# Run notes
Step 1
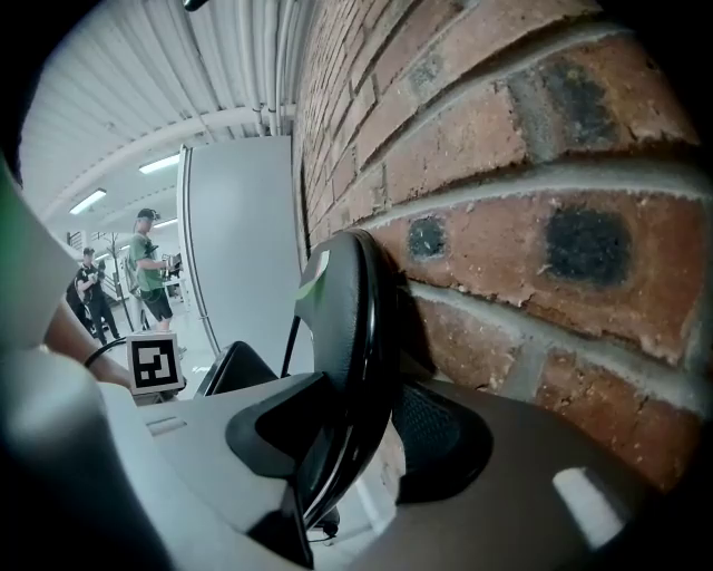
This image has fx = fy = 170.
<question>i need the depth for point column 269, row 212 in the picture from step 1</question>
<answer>Around 661 millimetres.</answer>
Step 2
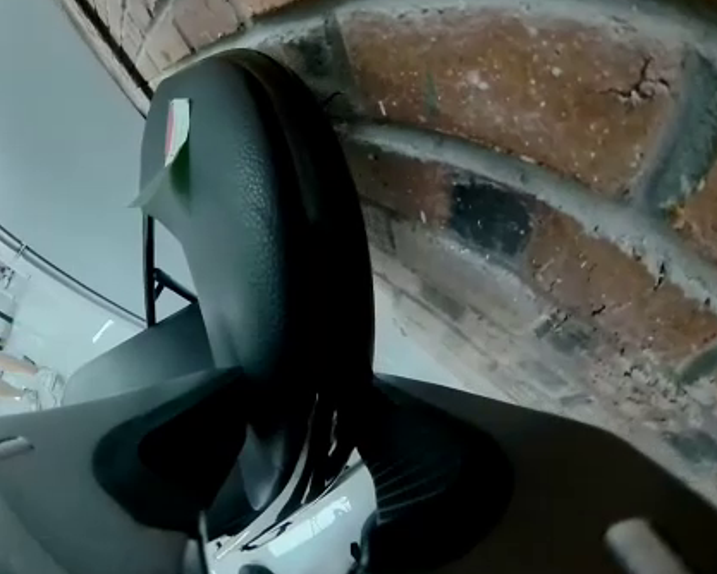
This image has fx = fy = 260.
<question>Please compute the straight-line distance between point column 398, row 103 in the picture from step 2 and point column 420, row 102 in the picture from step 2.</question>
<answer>The distance is about 11 millimetres.</answer>
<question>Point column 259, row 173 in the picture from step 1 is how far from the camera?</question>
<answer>Roughly 600 millimetres from the viewpoint.</answer>
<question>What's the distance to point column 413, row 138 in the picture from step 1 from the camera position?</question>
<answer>It's about 89 millimetres away.</answer>
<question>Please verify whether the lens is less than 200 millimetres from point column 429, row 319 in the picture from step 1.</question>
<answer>Yep.</answer>
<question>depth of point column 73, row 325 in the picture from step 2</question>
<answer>Point column 73, row 325 in the picture from step 2 sits about 1126 millimetres away.</answer>
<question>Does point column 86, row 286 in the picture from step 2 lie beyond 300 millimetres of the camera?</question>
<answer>Yep.</answer>
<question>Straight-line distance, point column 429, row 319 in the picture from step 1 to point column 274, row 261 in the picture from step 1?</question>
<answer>About 759 millimetres apart.</answer>
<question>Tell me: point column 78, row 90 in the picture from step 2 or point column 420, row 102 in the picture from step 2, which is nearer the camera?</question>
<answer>Point column 420, row 102 in the picture from step 2 is nearer.</answer>
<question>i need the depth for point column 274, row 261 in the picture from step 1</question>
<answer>Looks like 719 millimetres.</answer>
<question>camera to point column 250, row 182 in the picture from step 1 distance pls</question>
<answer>Around 596 millimetres.</answer>
